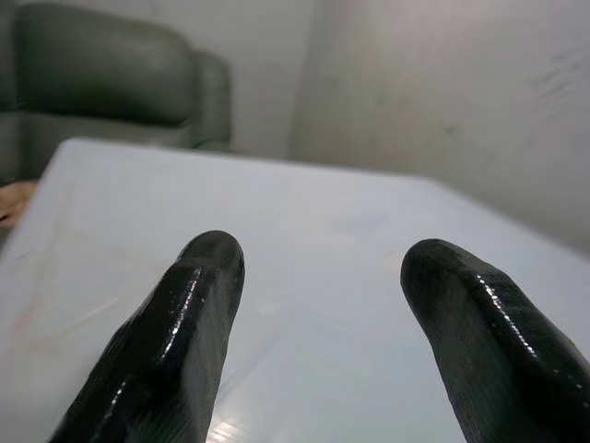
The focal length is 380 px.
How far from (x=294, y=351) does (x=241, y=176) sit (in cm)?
58.1

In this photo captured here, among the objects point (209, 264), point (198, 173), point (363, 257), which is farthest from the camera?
point (198, 173)

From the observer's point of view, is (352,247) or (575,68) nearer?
(352,247)

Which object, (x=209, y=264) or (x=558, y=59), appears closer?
(x=209, y=264)

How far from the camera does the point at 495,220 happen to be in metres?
0.765

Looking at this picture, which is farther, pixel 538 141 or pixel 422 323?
pixel 538 141

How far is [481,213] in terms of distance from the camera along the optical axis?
0.777 meters

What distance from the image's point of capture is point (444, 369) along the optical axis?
83 millimetres

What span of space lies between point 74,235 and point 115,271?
0.077 metres

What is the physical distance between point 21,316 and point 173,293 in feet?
0.856

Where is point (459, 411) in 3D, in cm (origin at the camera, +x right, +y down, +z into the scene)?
(3.3, 3.9, 7.7)

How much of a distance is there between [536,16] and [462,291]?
3.379 feet

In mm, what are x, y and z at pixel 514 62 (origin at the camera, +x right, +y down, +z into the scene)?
(499, -366, 873)

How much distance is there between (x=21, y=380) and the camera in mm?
216

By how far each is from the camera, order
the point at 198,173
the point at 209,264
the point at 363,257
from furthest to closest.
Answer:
the point at 198,173 > the point at 363,257 > the point at 209,264

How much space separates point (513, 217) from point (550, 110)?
0.245m

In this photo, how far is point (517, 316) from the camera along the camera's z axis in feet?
0.212

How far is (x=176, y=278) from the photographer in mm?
73

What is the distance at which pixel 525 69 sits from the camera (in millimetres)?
858

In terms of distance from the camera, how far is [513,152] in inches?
34.41

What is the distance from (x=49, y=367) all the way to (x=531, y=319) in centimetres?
26.1

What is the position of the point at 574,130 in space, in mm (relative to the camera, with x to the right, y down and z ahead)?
(582, -190, 799)

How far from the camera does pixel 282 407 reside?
0.233m
